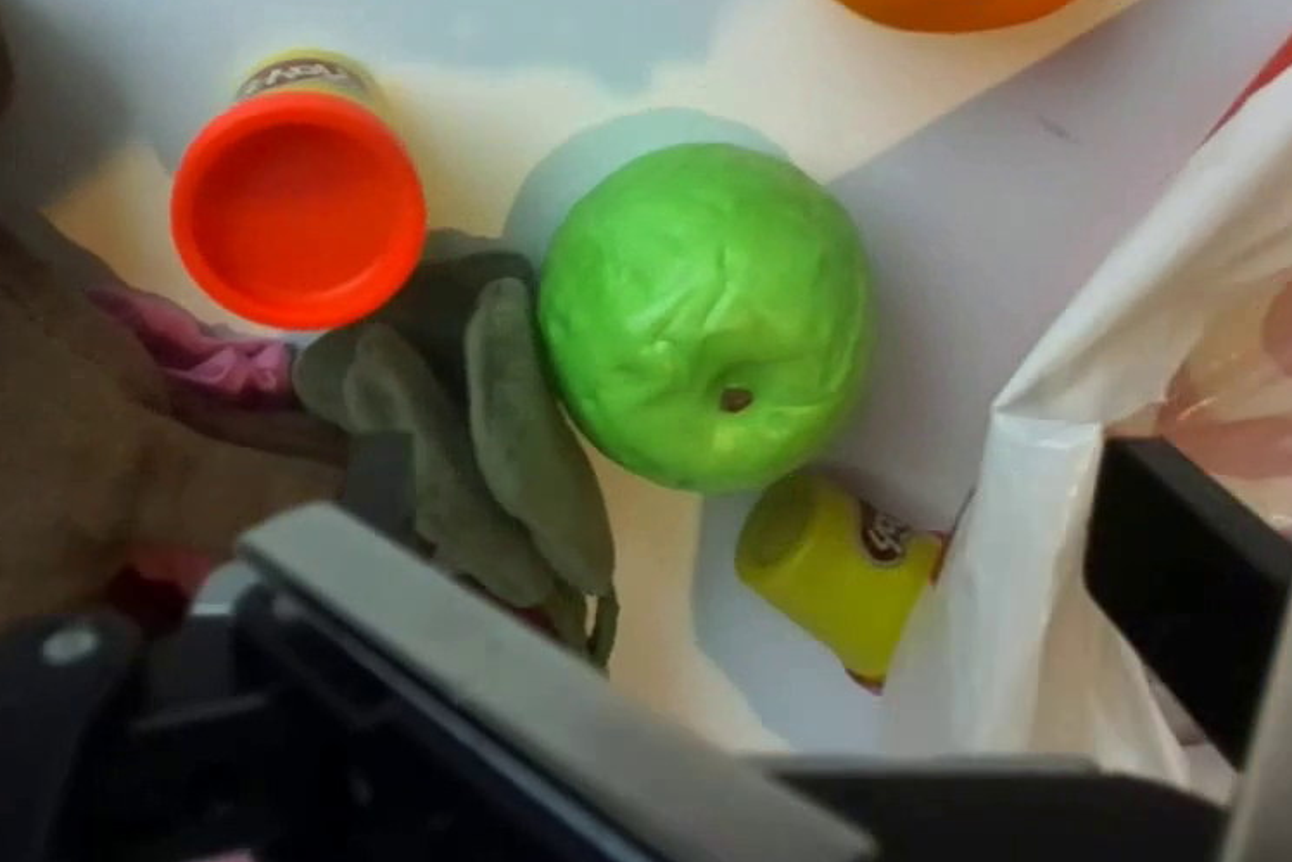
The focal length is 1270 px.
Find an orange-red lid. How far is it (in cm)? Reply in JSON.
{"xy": [294, 206], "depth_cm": 28.0}
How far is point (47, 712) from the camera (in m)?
0.09
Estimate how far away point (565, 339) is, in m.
0.28
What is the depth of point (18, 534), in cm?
27.2
